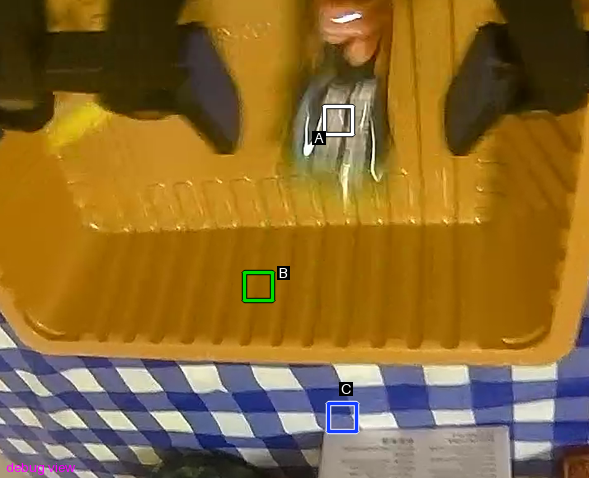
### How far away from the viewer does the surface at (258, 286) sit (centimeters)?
29.1

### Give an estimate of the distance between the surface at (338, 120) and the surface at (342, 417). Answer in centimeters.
24.6

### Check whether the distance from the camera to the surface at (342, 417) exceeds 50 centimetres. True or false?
false

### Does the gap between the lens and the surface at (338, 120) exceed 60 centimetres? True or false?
false

